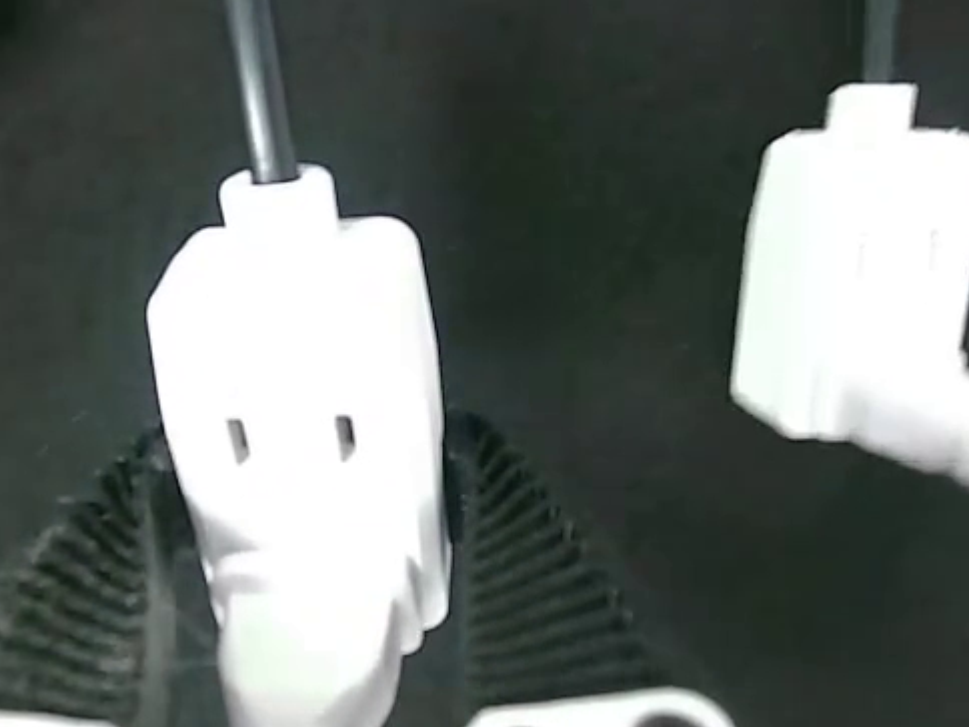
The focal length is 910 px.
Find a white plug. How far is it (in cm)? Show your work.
Location: (295, 355)
Edges: (188, 506), (439, 470)
Span in the image = √((439 - 188)² + (506 - 470)²) = 254 px
Actual span ≈ 3.1 cm
Distance from the camera = focal length × actual span / span in the image = 910 × 3.1 / 254 = 11.1 cm
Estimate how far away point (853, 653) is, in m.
0.192
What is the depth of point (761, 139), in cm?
16.0
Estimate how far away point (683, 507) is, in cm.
18.0
